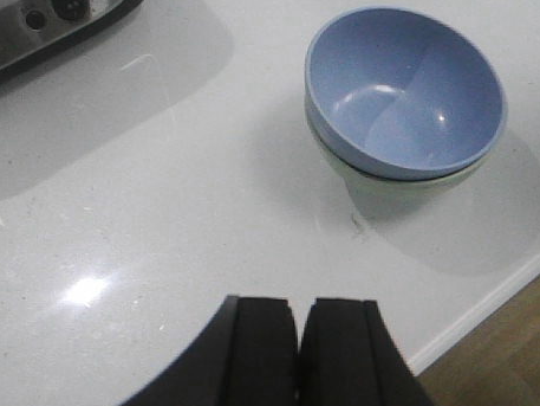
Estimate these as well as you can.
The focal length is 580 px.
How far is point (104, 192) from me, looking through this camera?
Approximately 444 millimetres.
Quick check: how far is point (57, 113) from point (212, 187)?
approx 154 millimetres
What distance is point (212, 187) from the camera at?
It's 437 millimetres away.
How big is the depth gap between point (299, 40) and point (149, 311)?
I'd say 117 millimetres.
